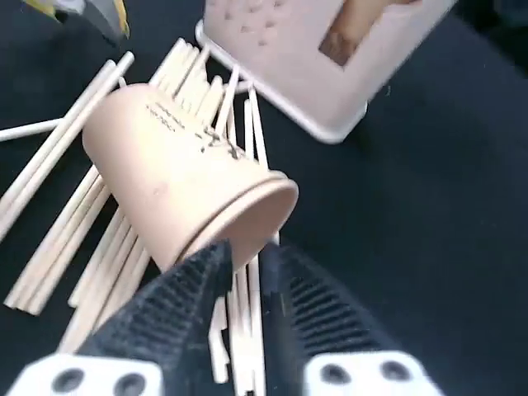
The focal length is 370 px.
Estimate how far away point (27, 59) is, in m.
0.243
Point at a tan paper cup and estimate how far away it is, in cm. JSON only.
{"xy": [190, 191], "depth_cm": 14.4}
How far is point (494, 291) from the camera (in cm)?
25.0
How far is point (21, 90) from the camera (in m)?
0.233
